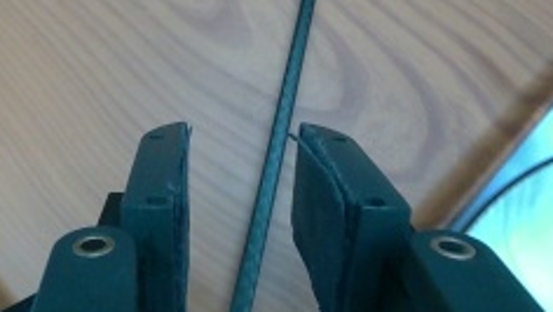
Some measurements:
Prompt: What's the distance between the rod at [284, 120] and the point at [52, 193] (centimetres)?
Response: 7.8 centimetres

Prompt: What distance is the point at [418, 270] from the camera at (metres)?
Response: 0.071 metres

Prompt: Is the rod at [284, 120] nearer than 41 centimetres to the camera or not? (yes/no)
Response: yes

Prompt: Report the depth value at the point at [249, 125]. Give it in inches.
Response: 6.6 inches

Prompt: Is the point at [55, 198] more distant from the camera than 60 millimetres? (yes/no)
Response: yes

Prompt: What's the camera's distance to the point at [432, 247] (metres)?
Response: 0.074 metres

